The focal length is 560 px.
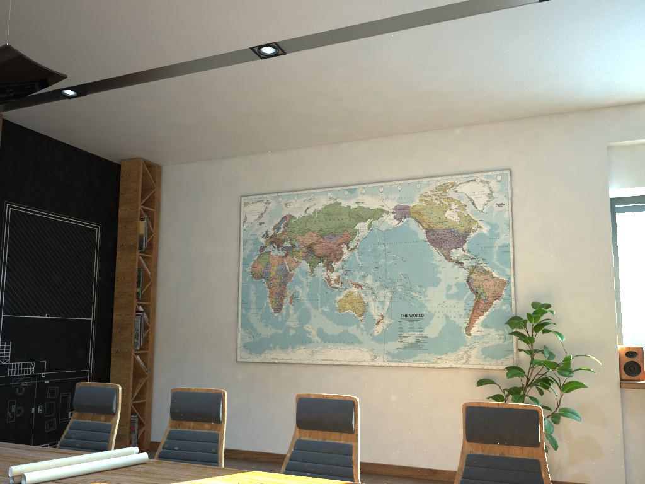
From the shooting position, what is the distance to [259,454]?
6504 millimetres

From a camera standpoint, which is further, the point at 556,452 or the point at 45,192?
the point at 45,192

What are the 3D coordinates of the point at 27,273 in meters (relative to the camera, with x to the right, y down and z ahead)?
(-3.23, 0.07, 6.11)

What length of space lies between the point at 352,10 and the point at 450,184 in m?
2.58

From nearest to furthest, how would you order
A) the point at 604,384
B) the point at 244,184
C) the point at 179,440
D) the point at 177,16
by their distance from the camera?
the point at 179,440 → the point at 177,16 → the point at 604,384 → the point at 244,184

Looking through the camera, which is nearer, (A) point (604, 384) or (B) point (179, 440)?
(B) point (179, 440)

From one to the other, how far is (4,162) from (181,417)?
13.1 ft

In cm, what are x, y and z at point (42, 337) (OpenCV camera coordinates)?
(-314, 78, 626)

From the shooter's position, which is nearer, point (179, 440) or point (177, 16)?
point (179, 440)

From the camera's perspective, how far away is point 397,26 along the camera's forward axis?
410 centimetres

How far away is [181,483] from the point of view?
8.25 feet

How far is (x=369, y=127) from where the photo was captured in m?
6.09

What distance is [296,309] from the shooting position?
655 cm

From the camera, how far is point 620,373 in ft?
17.3

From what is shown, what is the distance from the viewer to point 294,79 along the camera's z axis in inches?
195

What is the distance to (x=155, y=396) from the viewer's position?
719 cm

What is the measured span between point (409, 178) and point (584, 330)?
2.39 metres

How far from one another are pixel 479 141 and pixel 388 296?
1921 millimetres

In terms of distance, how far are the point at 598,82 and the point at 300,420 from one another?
401 cm

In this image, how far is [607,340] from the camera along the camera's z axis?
17.3 feet

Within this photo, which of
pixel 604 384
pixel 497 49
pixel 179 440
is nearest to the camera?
pixel 179 440

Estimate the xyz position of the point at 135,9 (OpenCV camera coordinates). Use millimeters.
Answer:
(-1308, -1806, 3908)

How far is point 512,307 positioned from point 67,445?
4.16 metres
